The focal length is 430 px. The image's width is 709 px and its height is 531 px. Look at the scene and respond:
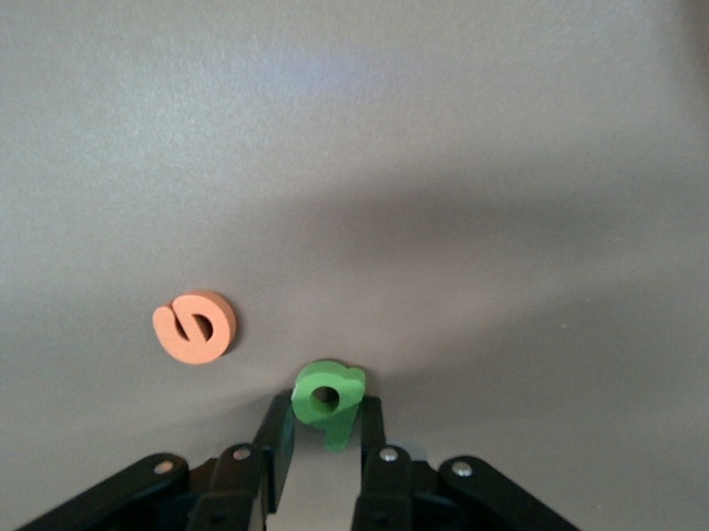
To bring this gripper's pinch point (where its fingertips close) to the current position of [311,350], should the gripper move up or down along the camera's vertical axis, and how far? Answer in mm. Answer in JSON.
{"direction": "up", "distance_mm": 30}

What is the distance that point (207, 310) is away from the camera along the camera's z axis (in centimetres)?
14.5

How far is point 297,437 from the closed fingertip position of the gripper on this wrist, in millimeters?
14

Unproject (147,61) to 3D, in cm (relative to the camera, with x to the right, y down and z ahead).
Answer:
(-6.6, -6.5, 13.5)

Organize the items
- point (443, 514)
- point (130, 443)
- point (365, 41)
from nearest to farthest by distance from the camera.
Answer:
point (443, 514) < point (365, 41) < point (130, 443)

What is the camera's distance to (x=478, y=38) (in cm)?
13.2

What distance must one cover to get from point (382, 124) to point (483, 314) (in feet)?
0.243

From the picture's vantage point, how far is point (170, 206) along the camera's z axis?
145 millimetres

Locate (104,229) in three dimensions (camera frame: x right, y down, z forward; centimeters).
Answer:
(-8.7, -1.3, 14.7)

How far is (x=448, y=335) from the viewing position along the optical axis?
0.505ft

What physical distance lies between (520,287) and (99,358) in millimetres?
156

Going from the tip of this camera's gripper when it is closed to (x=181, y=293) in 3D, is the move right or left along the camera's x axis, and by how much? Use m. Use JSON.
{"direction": "left", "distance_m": 0.052}

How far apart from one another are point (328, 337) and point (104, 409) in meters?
0.092

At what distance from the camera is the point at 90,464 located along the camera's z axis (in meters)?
0.168

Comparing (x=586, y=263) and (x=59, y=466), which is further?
(x=59, y=466)

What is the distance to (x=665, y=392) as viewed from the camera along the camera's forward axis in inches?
6.21

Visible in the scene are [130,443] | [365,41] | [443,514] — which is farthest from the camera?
[130,443]

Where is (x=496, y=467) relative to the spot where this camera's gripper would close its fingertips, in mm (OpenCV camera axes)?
(65, 18, 2)

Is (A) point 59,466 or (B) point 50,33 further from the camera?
(A) point 59,466

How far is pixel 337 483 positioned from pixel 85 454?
0.327 ft

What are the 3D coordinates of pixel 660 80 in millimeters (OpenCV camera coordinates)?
(95, -59, 133)

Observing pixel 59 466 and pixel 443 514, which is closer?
pixel 443 514

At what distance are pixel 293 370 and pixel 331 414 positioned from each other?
22 millimetres

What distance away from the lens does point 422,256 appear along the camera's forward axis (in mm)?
148

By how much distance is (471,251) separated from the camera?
0.147 meters

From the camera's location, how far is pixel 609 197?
142 mm

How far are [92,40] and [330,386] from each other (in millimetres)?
135
